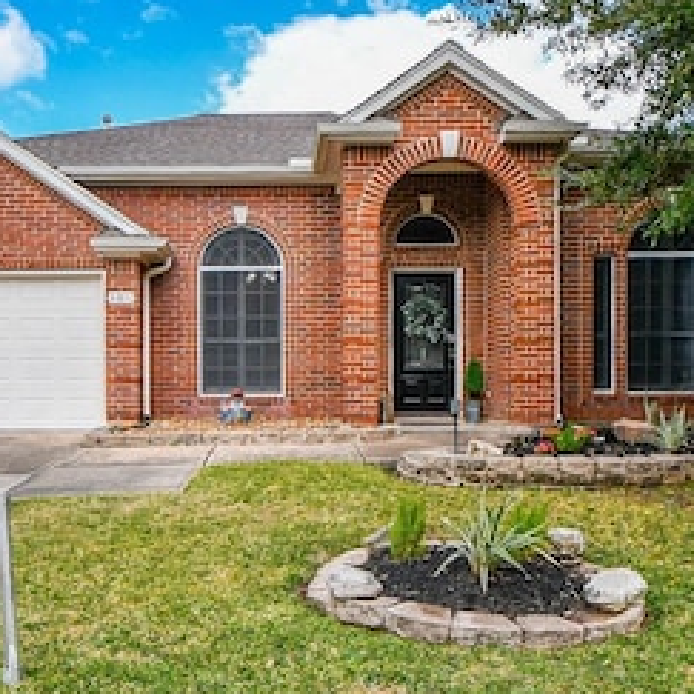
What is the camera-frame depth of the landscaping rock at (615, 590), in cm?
423.4
